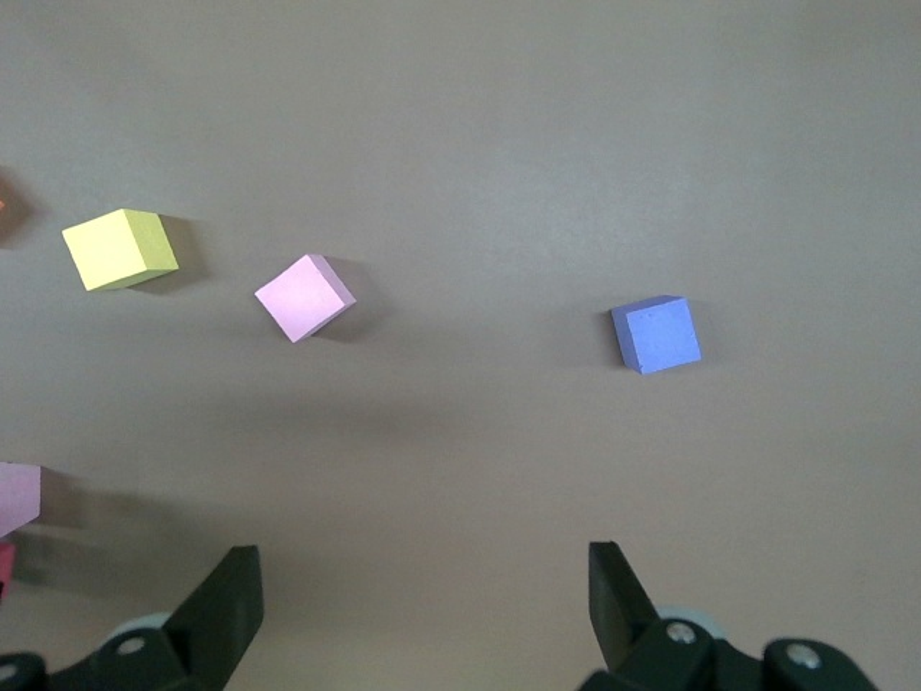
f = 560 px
(1) Could you tell me whether the purple block at (654, 333) would fit into a gap 10 cm wide?
Options: Yes | No
Solution: Yes
(2) What depth does the camera see the yellow block at (118, 248) at?
Options: 85.0 cm | 51.4 cm
Solution: 51.4 cm
